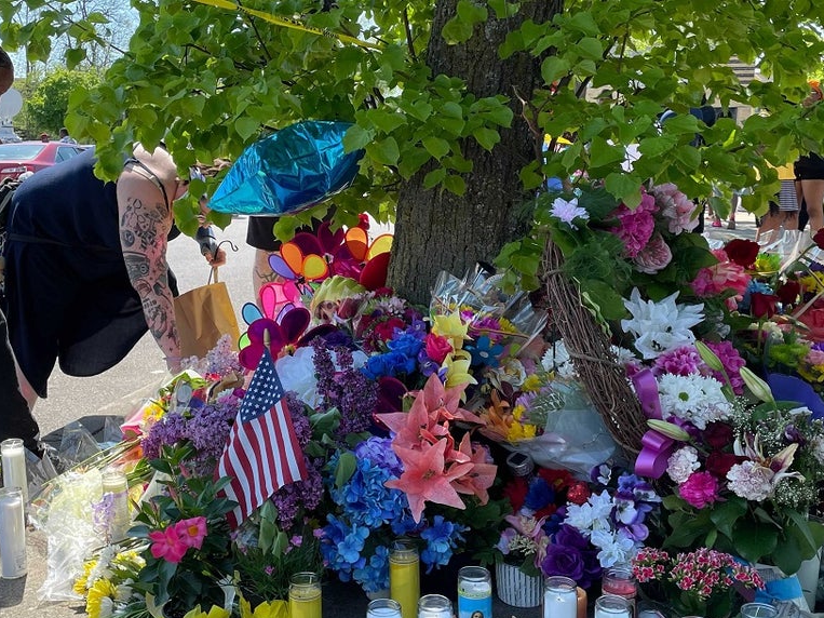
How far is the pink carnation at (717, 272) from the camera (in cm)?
331.2
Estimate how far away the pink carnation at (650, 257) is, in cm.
300.2
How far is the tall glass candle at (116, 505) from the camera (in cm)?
320.5
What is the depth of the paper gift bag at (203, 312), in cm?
439.1
